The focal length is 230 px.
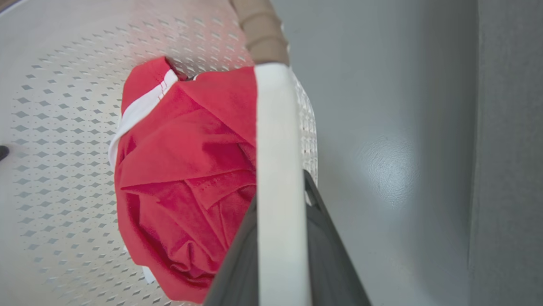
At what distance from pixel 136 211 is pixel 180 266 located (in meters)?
0.05

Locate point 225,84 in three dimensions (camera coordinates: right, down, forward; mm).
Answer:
(-33, -50, 169)

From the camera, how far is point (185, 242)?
0.531 ft

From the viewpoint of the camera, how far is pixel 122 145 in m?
0.20

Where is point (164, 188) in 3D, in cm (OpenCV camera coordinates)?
(-7.5, 2.5, 16.2)

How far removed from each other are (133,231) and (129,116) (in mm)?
95

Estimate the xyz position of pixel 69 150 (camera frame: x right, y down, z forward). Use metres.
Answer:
(-0.194, -0.002, 0.220)

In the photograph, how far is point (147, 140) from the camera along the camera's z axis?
169 millimetres

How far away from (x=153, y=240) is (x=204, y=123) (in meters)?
0.10

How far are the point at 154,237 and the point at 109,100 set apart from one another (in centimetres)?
14.3

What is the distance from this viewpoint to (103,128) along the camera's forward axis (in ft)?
0.76

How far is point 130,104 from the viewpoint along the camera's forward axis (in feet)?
0.65

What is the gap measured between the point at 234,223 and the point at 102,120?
17.7 centimetres

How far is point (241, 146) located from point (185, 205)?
5.6cm

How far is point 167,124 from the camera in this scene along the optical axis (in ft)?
0.54

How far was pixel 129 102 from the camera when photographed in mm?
202

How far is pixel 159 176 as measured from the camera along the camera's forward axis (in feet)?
0.52

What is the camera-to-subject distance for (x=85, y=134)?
22.5 centimetres
